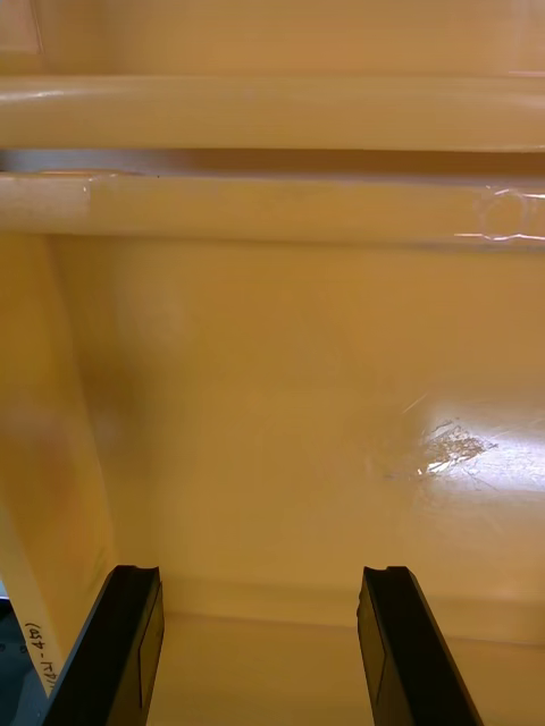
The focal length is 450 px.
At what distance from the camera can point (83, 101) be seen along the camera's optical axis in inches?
4.04

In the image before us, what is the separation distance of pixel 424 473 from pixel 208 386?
0.119 metres

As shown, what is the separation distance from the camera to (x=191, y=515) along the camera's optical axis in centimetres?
25.8

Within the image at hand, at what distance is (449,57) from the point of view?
0.146 meters

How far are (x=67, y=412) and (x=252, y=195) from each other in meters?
0.153

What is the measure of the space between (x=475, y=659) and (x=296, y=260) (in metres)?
0.282

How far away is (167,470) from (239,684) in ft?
0.486

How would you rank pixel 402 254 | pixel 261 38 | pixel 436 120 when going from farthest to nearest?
pixel 402 254 > pixel 261 38 > pixel 436 120

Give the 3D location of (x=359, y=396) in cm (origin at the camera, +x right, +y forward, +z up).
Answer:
(4.5, 21.2, -1.6)

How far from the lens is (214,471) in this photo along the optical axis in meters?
0.240

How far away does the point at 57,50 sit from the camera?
0.153m

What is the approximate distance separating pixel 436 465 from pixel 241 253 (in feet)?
0.474

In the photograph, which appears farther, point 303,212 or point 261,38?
point 261,38

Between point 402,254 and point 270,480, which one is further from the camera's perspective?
point 270,480

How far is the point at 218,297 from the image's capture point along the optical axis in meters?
0.194

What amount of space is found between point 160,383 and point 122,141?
0.128 metres

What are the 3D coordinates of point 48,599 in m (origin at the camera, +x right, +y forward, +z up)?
(-0.099, 0.204, -0.109)

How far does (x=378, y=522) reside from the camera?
249 mm

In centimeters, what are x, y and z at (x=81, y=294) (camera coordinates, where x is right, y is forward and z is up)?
(-8.0, 19.8, 3.0)

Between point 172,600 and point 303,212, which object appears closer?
point 303,212

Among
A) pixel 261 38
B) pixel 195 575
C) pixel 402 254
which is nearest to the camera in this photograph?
pixel 261 38

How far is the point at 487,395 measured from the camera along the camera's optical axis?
206 millimetres

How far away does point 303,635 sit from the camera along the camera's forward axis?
0.964ft
